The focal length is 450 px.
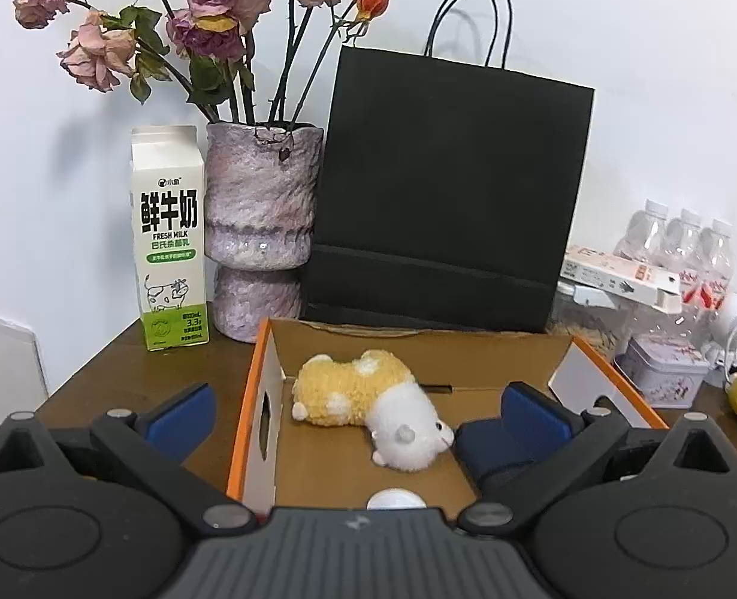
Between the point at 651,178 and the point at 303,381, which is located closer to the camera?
the point at 303,381

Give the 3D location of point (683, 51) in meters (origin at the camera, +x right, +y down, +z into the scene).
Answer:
(0.415, -0.314, 0.407)

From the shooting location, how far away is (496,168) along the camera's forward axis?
0.40 meters

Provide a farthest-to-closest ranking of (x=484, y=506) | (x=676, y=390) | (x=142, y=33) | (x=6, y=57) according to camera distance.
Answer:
1. (x=6, y=57)
2. (x=676, y=390)
3. (x=142, y=33)
4. (x=484, y=506)

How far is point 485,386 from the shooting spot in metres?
0.46

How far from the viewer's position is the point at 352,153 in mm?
408

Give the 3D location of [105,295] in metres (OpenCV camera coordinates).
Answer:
(-0.417, -0.002, 0.622)

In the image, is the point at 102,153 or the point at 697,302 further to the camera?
the point at 102,153

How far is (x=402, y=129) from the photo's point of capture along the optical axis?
396 millimetres

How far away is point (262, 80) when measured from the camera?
1.594ft

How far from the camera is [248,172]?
40.2 centimetres

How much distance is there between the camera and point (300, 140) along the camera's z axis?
41.0cm

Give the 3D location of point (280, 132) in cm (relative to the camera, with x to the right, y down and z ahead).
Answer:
(-8.2, -15.5, 39.2)

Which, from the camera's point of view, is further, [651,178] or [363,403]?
[651,178]

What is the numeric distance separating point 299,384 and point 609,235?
0.43 metres

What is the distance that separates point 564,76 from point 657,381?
37.2 cm

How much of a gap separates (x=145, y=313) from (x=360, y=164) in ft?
0.87

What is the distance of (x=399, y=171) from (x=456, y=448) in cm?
25.5

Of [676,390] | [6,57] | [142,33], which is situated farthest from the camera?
[6,57]

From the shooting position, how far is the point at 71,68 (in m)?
0.27

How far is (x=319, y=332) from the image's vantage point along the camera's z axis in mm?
410

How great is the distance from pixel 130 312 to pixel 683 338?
80.5 centimetres

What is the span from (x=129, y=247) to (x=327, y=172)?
14.11 inches
